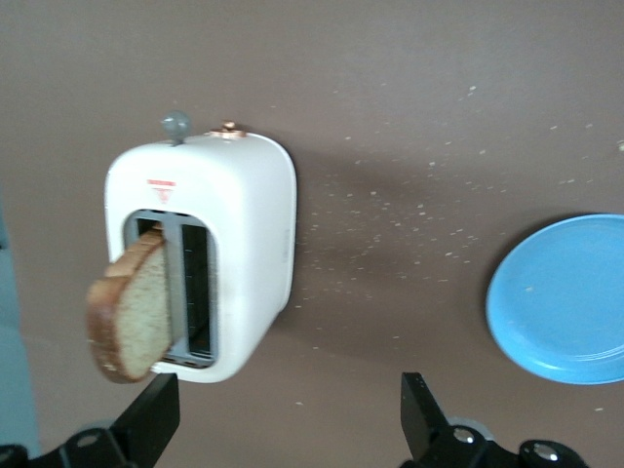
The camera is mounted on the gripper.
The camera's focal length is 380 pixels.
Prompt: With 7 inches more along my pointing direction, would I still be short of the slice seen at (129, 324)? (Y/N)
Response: N

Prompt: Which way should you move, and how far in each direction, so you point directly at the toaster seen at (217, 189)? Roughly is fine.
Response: The alignment correction needed for the toaster seen at (217, 189) in the tool frame is 3 inches left and 3 inches up.

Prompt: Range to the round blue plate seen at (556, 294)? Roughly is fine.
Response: The distance between the camera and the round blue plate seen at (556, 294) comes out to 16 inches.

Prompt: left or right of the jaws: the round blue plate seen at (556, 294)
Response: Relative to my fingers, the round blue plate seen at (556, 294) is on my right.

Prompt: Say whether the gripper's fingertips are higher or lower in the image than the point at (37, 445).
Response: In the image, the gripper's fingertips appear higher than the point at (37, 445).

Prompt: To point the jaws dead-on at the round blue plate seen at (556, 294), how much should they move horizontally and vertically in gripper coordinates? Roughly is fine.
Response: The in-plane displacement from the gripper axis to the round blue plate seen at (556, 294) amounts to 11 inches right and 1 inch down.

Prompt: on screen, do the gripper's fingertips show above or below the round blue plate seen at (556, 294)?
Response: In the frame, the gripper's fingertips are below the round blue plate seen at (556, 294).

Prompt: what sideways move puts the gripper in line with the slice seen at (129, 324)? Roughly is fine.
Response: Laterally, the slice seen at (129, 324) lies away from the gripper tips by 5 inches left.

